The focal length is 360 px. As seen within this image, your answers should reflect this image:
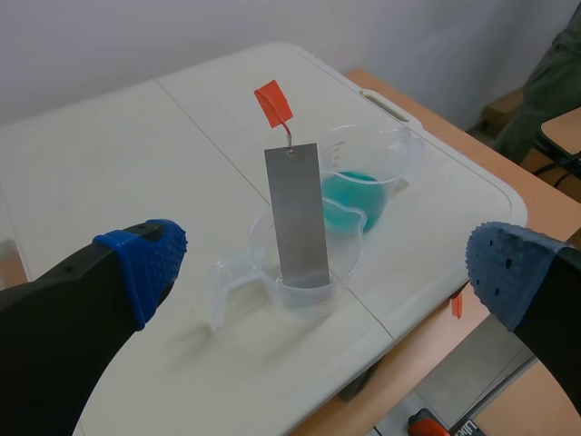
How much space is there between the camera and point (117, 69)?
0.661m

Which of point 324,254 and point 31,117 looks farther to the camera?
point 31,117

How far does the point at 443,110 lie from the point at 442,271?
1.347 m

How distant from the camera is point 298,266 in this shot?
0.328m

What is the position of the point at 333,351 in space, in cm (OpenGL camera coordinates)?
(3.7, -11.7, -32.9)

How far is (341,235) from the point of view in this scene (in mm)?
396

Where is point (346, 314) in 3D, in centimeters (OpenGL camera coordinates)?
(5.2, -8.9, -35.5)

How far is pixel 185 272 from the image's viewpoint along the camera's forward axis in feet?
1.242

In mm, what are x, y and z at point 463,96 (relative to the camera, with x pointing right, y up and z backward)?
(747, 565, -1558)

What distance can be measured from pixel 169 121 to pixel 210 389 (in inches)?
16.48

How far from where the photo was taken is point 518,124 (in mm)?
1232

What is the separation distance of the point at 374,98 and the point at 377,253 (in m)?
0.344

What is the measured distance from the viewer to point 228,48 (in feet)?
2.538

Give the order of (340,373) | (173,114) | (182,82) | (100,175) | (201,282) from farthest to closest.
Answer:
(182,82), (173,114), (100,175), (201,282), (340,373)

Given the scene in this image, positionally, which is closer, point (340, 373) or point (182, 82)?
point (340, 373)

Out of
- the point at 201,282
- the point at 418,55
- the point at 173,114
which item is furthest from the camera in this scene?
the point at 418,55

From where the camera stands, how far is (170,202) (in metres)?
0.447

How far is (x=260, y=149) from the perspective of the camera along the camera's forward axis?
0.527 metres

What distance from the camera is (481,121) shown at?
168.1 centimetres

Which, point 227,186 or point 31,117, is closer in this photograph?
point 227,186

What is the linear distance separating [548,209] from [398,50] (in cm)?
65.5

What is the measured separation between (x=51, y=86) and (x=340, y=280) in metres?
0.605

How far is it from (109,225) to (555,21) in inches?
74.49
